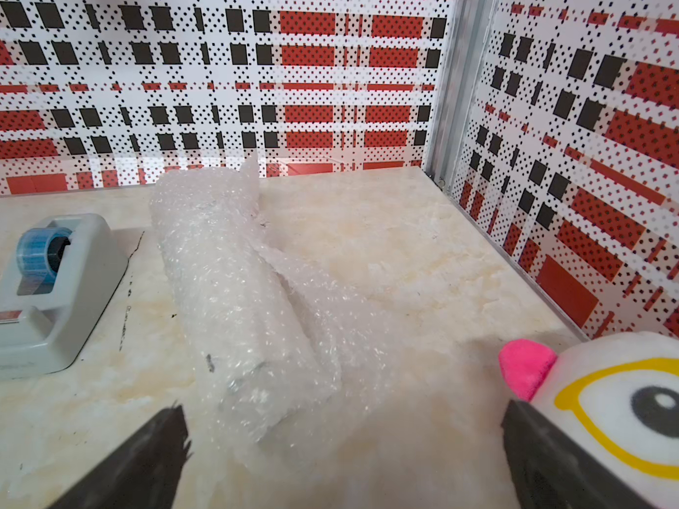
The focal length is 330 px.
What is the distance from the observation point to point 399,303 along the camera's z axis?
0.961ft

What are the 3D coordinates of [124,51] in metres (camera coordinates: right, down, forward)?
(-0.254, -0.224, 0.384)

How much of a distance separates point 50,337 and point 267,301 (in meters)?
0.149

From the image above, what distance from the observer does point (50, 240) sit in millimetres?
243

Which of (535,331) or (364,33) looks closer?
(535,331)

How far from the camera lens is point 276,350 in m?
0.179

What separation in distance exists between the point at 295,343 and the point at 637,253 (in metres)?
0.289

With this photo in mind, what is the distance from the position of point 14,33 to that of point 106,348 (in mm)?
358

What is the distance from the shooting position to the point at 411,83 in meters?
0.466

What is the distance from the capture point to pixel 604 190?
0.960ft

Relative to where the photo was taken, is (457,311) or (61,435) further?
(457,311)

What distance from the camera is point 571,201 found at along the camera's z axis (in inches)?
12.83

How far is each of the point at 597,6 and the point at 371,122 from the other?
0.272 m

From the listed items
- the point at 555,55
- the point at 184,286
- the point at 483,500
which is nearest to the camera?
the point at 483,500

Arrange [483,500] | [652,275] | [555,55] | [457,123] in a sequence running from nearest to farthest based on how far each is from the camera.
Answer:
[483,500]
[652,275]
[555,55]
[457,123]

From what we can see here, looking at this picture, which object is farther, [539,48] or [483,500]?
[539,48]

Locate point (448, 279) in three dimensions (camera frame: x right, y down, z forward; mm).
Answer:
(105, 22, 318)

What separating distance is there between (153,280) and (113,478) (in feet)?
0.853

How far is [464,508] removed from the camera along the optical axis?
18.0 centimetres

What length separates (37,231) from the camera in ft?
0.804

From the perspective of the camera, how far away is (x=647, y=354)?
0.161m

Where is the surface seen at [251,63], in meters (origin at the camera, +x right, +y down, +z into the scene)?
(-0.112, -0.229, 0.418)

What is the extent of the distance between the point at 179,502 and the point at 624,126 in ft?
1.311
